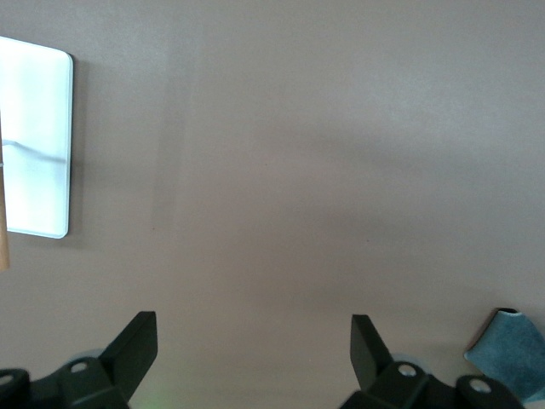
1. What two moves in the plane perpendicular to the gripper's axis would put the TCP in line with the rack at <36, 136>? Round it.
29 centimeters to the left; 13 centimeters up
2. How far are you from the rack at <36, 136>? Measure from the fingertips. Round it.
around 41 centimeters
